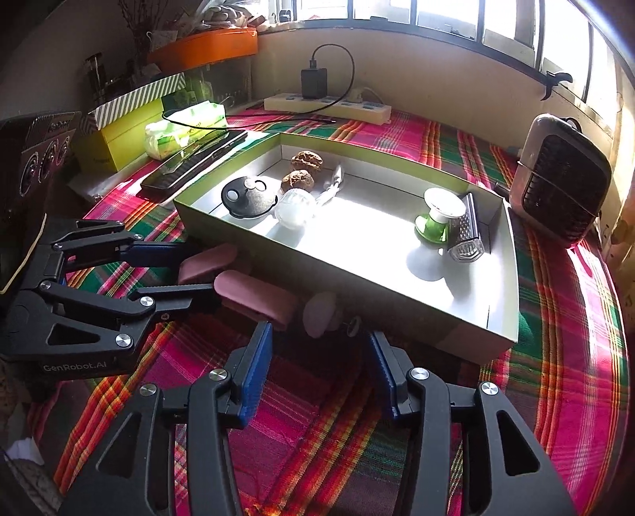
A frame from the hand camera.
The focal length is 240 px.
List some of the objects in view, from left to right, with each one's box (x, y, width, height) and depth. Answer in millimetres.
- shallow cardboard box: [175, 134, 344, 230], 175 mm
- black round lid: [221, 176, 57, 43], 186 mm
- white power strip: [264, 93, 128, 32], 348 mm
- black power adapter: [301, 59, 27, 40], 368 mm

